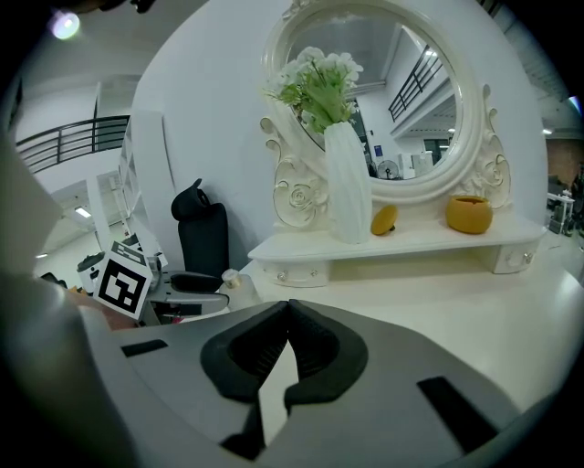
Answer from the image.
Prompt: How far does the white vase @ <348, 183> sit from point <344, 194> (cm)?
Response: 1.9 cm

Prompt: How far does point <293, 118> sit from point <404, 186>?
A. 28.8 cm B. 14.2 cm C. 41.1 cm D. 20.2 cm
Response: A. 28.8 cm

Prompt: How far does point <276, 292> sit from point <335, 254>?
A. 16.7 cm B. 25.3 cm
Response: A. 16.7 cm

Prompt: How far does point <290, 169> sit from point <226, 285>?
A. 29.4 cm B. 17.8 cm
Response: A. 29.4 cm

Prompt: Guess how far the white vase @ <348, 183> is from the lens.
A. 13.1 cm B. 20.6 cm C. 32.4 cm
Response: B. 20.6 cm

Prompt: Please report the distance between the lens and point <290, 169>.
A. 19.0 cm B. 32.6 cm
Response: B. 32.6 cm

